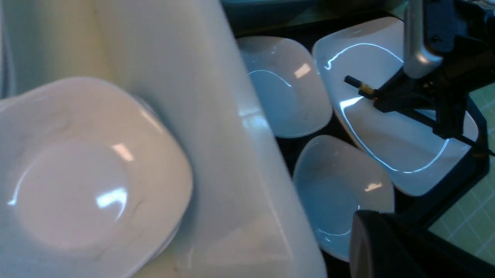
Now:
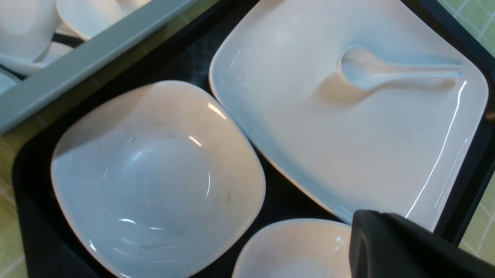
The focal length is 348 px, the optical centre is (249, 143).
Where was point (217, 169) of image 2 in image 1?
[316, 100]
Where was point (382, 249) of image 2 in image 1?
on the gripper
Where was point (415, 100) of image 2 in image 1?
hidden
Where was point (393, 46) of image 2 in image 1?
hidden
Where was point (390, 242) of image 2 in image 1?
on the gripper
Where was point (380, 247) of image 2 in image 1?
on the gripper
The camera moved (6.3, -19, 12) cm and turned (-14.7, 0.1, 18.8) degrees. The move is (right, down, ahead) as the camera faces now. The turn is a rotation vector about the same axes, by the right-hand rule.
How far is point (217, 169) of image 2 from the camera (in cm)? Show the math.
Same point in image 1: (316, 100)
Lens distortion: small
With the camera's turn undone = (316, 100) rotated by (14.7, -0.1, -18.8) degrees = (286, -16)
Disparity in y = -16 - 169 = -185 px
Pixels from centre = -16 - 143 = -159 px
Depth = (focal length × move down - pixels from centre × move ahead) / disparity = (348 × (-19) - (-159) × 12) / (-185) = (-6612 - (-1908)) / (-185) = -4704 / (-185) = 25.4 cm
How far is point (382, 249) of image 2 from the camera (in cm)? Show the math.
Same point in image 1: it moves with the camera, so can't triangulate
Depth by eye ≈ 9.0 cm
